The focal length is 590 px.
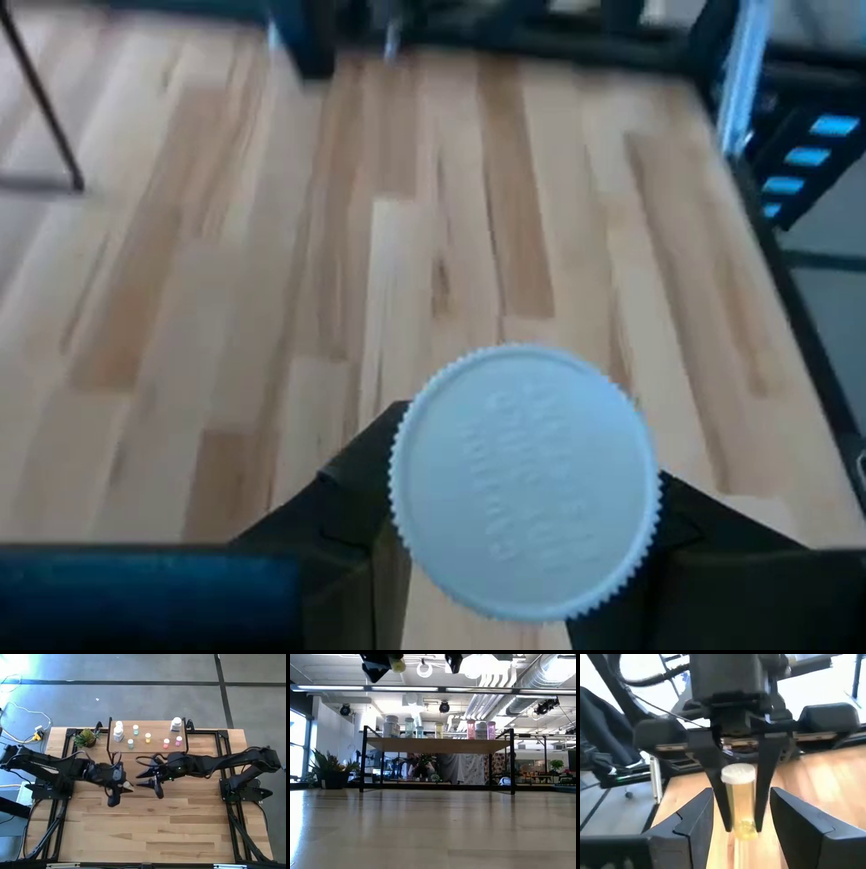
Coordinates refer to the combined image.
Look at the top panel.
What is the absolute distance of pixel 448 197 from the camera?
0.459 m

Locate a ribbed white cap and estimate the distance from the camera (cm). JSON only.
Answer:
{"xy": [523, 480], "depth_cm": 5.9}

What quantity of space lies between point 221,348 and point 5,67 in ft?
1.068

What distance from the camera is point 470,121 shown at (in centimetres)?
51.3

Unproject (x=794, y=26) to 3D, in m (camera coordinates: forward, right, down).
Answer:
(0.640, 0.398, -0.329)

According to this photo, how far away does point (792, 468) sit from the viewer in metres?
0.372

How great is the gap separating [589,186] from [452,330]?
0.635ft

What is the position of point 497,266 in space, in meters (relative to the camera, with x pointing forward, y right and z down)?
(0.428, 0.047, -0.043)

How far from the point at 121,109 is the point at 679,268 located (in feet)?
1.497

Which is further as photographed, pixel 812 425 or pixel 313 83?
pixel 313 83

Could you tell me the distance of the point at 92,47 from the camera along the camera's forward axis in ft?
1.624

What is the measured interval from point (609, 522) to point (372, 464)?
0.104 feet

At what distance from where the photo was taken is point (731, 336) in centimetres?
42.3

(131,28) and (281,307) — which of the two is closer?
(281,307)

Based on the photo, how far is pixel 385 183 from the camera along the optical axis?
457mm

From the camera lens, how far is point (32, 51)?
0.483 meters

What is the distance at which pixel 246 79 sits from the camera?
1.646ft
